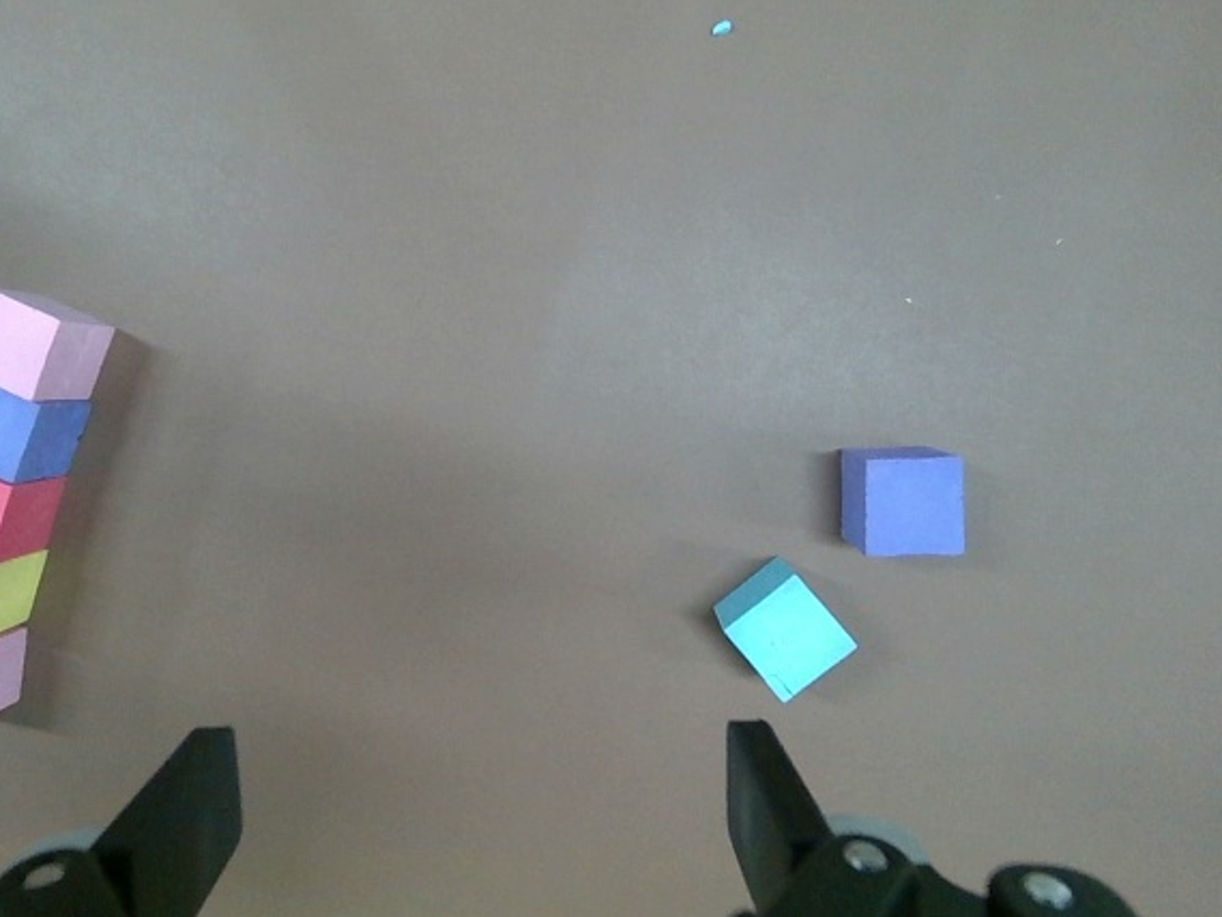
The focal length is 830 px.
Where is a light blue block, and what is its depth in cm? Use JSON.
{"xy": [776, 619], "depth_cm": 52.1}
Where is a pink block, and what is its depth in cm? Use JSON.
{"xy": [31, 346], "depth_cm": 55.0}
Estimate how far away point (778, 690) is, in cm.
52.4
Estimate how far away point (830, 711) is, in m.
0.57
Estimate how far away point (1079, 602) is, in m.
0.56
